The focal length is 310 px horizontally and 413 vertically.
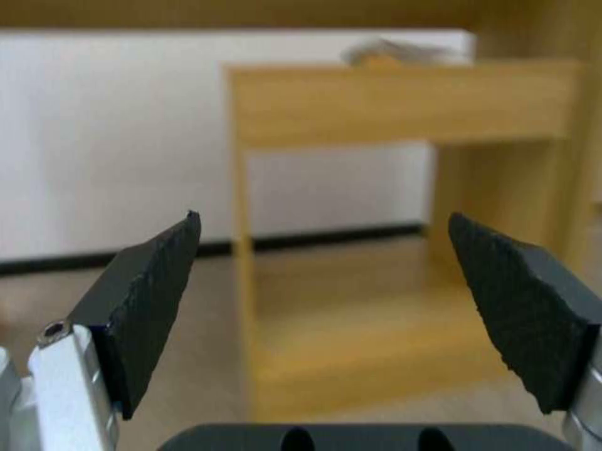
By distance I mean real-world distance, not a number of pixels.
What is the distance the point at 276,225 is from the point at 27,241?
844 mm

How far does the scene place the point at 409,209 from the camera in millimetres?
1260

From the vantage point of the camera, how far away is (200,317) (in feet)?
2.677

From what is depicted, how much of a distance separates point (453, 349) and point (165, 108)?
95.2 centimetres

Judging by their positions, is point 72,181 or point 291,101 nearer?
point 291,101

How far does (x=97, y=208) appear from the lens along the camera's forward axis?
1.029m

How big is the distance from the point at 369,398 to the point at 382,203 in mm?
740

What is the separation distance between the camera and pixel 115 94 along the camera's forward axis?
0.950 meters

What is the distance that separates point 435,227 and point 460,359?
320 millimetres

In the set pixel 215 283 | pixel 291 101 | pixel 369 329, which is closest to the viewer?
pixel 291 101

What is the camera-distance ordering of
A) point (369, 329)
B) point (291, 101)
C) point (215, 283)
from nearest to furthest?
1. point (291, 101)
2. point (369, 329)
3. point (215, 283)

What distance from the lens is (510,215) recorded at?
0.607 m

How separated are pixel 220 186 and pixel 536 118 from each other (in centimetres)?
87.9

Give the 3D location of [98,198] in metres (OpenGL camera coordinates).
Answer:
(-0.683, 0.068, -1.021)

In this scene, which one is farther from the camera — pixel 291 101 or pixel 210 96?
pixel 210 96

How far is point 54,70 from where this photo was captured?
2.991 feet

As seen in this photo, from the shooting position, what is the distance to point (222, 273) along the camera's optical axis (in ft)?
3.228

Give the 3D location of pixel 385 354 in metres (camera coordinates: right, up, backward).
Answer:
(0.158, -0.183, -0.576)

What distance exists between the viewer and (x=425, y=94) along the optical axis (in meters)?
0.462

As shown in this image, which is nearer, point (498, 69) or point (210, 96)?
point (498, 69)

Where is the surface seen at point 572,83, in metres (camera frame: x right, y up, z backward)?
(0.426, 0.167, -0.477)

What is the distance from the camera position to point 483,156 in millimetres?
672

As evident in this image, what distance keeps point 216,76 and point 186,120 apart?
0.479 feet
